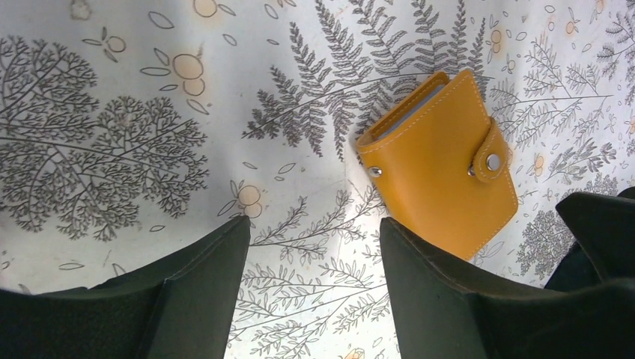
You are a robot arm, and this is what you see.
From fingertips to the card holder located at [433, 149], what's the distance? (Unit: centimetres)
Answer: 7.5 centimetres.
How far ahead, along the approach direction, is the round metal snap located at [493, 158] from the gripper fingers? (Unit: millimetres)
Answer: Roughly 48 millimetres.
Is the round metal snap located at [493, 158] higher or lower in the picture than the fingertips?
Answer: In the picture, the round metal snap located at [493, 158] appears higher than the fingertips.
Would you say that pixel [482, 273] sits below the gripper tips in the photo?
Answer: Yes.
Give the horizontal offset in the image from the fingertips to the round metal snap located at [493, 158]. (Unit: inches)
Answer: About 4.0 inches right.
